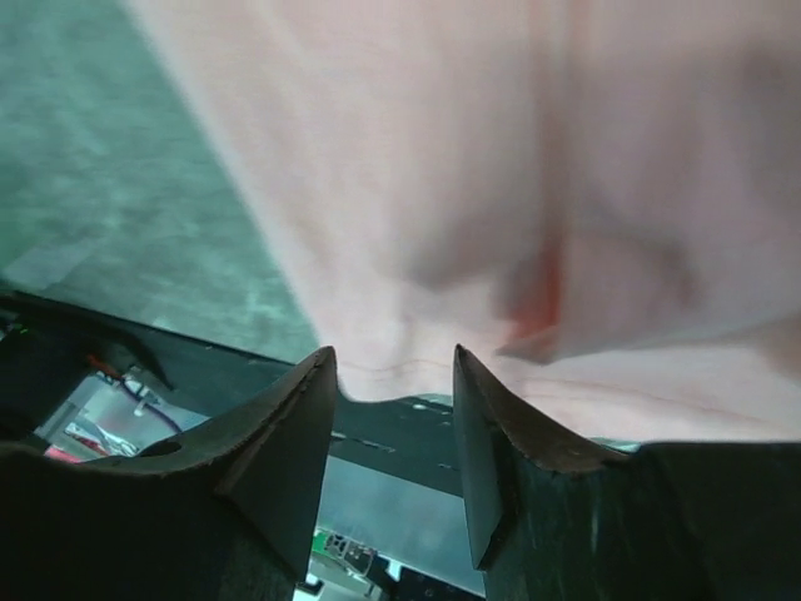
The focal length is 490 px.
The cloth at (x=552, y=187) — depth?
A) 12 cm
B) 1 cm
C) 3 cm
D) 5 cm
A) 12 cm
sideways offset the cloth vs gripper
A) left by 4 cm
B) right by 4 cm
B) right by 4 cm
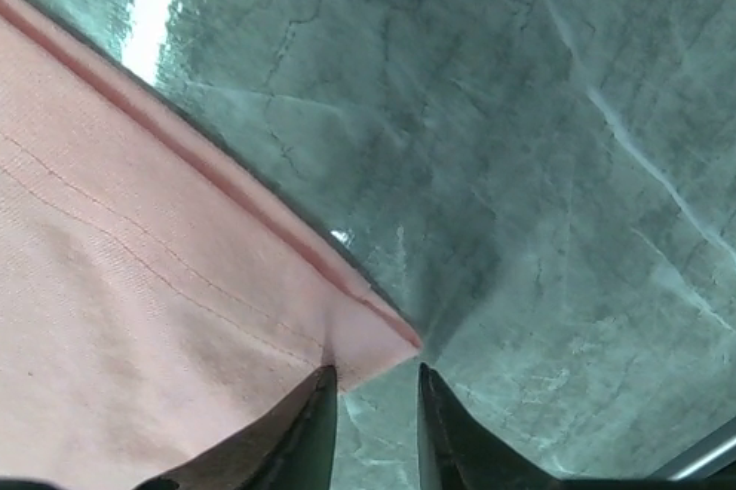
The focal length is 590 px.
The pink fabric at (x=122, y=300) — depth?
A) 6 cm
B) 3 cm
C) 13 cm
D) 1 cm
C) 13 cm
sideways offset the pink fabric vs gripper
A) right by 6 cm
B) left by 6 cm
B) left by 6 cm
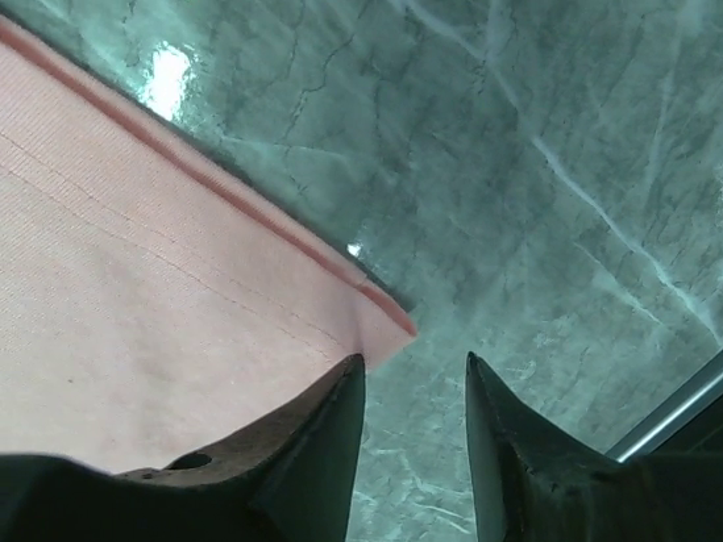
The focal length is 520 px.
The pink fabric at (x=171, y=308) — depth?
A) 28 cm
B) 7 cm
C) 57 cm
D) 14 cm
D) 14 cm
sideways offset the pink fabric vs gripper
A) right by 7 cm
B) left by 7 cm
B) left by 7 cm
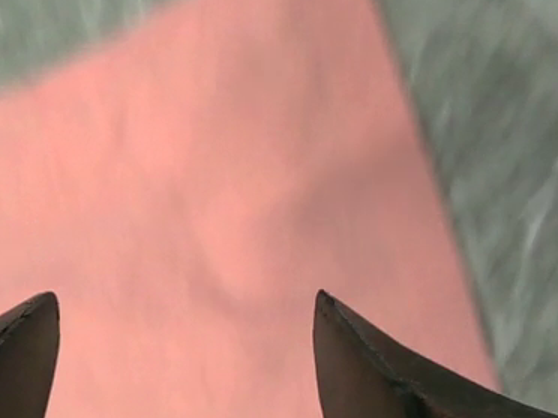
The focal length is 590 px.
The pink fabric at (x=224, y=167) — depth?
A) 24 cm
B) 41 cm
A) 24 cm
